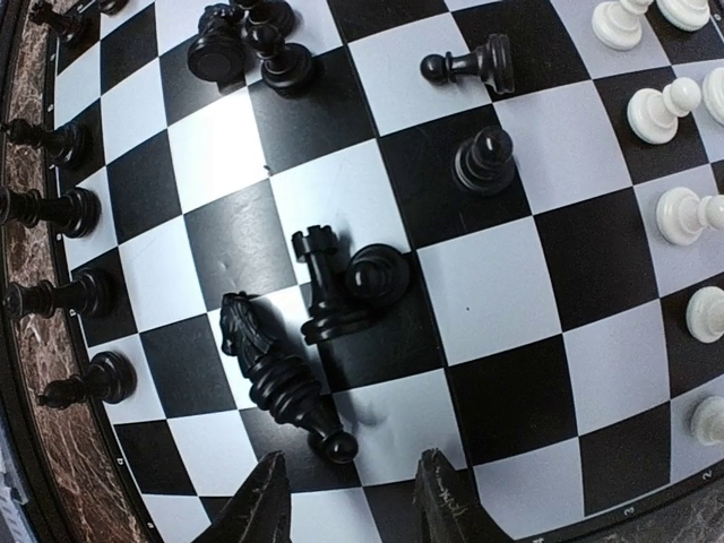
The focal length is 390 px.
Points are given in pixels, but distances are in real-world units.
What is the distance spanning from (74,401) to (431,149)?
134mm

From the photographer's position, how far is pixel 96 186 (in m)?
0.12

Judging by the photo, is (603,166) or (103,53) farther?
(103,53)

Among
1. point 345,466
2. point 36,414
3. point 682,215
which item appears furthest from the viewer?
point 36,414

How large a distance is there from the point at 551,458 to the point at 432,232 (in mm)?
73

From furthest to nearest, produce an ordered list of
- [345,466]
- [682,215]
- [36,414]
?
[36,414] → [345,466] → [682,215]

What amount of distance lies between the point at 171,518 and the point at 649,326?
0.589 ft

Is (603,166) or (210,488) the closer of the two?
(603,166)

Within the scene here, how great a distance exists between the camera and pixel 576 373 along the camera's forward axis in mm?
90

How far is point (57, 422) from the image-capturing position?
158 millimetres

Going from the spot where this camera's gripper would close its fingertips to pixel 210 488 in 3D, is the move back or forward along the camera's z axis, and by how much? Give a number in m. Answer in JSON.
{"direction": "forward", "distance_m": 0.023}

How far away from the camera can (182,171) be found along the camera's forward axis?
113mm

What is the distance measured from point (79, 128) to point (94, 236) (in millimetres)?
45

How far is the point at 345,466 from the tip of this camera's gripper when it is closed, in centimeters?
1.3

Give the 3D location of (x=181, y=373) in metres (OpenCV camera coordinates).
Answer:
(-0.056, 0.033, 0.116)

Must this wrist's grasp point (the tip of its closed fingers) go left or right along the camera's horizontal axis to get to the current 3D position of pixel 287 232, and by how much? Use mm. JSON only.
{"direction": "left", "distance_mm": 18}

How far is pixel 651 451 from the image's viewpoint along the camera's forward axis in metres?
0.08

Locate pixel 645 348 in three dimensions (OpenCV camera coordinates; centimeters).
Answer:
(8.1, 2.1, 8.5)

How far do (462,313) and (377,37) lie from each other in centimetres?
8.1

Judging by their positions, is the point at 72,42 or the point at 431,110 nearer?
the point at 431,110

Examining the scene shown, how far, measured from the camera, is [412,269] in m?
0.10

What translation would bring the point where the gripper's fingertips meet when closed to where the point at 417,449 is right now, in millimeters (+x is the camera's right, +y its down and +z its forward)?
(18, -2, 6)

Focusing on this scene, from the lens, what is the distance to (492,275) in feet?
0.31

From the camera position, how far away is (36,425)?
6.44 inches

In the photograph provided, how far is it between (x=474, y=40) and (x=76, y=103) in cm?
15.5

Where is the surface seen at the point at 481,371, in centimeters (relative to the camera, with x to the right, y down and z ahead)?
(3.4, 2.6, 9.5)

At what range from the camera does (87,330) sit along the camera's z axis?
0.12m
